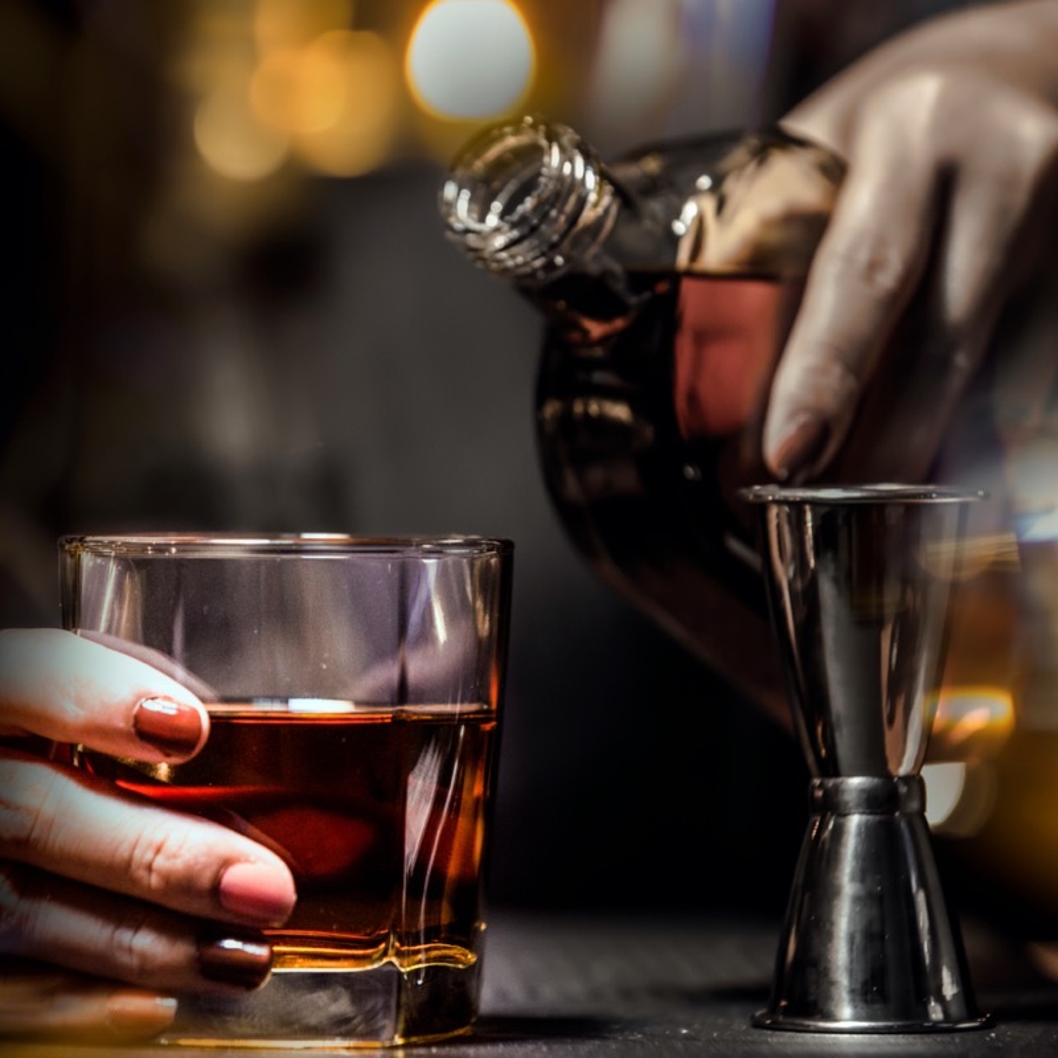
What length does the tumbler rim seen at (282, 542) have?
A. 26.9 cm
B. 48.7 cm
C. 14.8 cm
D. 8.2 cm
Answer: D
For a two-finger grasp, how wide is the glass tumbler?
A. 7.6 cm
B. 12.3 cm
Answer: A
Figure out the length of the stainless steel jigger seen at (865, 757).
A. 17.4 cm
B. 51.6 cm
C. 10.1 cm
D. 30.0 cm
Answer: C
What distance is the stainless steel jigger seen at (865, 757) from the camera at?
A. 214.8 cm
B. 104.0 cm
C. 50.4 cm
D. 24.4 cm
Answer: C
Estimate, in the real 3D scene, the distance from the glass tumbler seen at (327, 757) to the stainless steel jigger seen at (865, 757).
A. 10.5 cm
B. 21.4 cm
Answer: A
